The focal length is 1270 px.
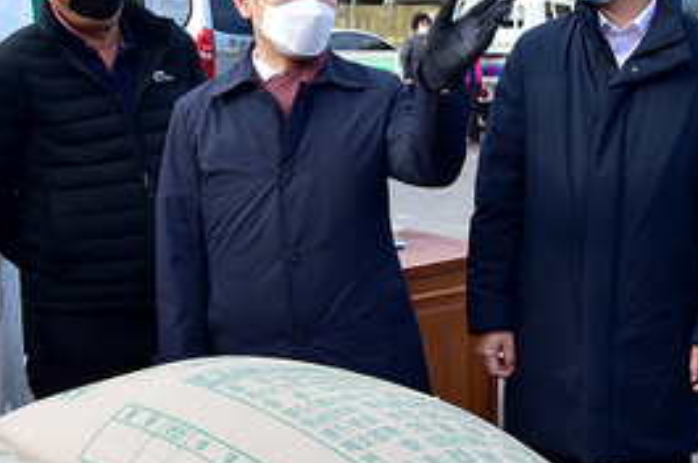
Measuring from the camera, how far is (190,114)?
9.66ft

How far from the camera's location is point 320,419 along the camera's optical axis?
6.81ft

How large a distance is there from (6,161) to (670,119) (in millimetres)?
1618

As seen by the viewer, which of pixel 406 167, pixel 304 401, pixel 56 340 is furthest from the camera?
pixel 56 340

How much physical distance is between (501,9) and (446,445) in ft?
2.96

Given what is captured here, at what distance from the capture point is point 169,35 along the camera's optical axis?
11.2ft

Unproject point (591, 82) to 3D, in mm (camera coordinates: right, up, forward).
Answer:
(552, 339, 2870)

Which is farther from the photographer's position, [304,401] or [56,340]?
[56,340]

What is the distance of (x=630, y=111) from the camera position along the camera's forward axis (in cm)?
283

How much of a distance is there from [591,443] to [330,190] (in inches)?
32.3

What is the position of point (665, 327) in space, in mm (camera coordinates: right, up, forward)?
(710, -216, 2822)

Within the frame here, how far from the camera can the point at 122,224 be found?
320 centimetres

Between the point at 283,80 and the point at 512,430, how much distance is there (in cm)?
99

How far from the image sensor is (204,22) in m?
12.7

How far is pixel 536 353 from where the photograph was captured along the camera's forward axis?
2.96m

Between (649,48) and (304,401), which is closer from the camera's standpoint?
(304,401)

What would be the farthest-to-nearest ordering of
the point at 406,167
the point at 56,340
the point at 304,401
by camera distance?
the point at 56,340
the point at 406,167
the point at 304,401

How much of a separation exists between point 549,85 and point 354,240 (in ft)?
1.91

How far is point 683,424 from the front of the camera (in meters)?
2.86

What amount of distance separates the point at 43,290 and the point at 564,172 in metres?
1.33

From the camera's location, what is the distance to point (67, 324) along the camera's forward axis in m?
3.23

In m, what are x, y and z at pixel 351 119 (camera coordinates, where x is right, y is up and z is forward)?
(0.01, 0.25, 2.83)
